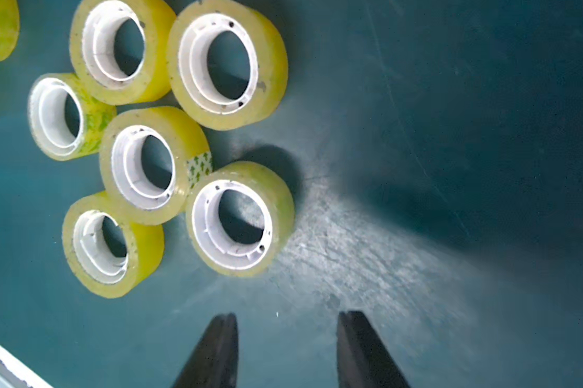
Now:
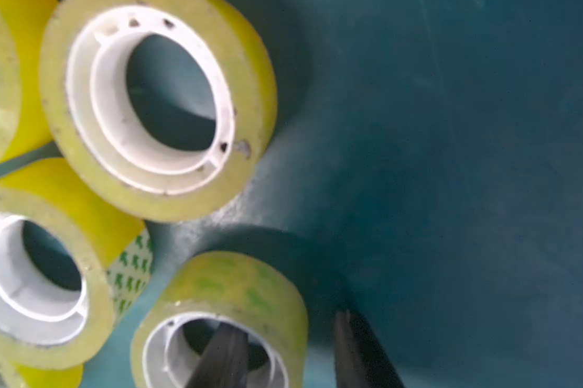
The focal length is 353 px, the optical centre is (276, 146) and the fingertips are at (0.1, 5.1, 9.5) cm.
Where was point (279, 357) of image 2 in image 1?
[270, 220]
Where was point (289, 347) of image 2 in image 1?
[277, 215]
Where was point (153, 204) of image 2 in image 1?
[215, 119]
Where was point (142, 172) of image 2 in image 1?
[211, 103]
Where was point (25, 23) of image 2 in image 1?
[162, 24]
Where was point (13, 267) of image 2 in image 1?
[136, 167]
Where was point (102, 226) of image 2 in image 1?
[187, 136]
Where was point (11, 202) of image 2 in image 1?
[144, 118]
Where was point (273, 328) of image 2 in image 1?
[271, 197]
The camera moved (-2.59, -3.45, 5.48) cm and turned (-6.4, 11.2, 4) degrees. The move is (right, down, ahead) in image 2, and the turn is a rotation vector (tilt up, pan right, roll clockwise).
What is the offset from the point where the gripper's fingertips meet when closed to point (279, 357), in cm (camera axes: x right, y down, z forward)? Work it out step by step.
In image 1: (270, 220)
Lens distortion: small
Corrected for the turn = (270, 220) rotated by (6.4, -11.2, -4) degrees = (204, 183)
Parallax in y = 183 - 357 = -174 px
Pixels from centre = 183 - 146 = 37 px
Depth = (focal length × move down - pixels from centre × move ahead) / parallax = (353 × (-3.45) - 37 × 5.48) / (-174) = (-1217.85 - 202.76) / (-174) = -1420.61 / (-174) = 8.2 cm
Right of the camera ≈ 0.1 cm
Down from the camera ≈ 4.6 cm
From the fingertips = (right, down, depth) - fingertips = (0.1, 4.6, 8.2) - (0.1, 5.1, 9.5) = (0.0, -0.5, -1.3) cm
Between the fingers? maybe
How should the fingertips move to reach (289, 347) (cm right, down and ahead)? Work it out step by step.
In image 1: (277, 215)
Lens distortion: small
Corrected for the turn = (277, 215) rotated by (6.4, -11.2, -4) degrees = (211, 178)
Parallax in y = 178 - 347 = -169 px
Pixels from centre = 178 - 146 = 32 px
Depth = (focal length × move down - pixels from centre × move ahead) / parallax = (353 × (-3.45) - 32 × 5.48) / (-169) = (-1217.85 - 175.36) / (-169) = -1393.21 / (-169) = 8.2 cm
Right of the camera ≈ 0.3 cm
Down from the camera ≈ 4.4 cm
From the fingertips = (right, down, depth) - fingertips = (0.3, 4.4, 8.2) - (0.1, 5.1, 9.5) = (0.2, -0.7, -1.3) cm
Between the fingers? maybe
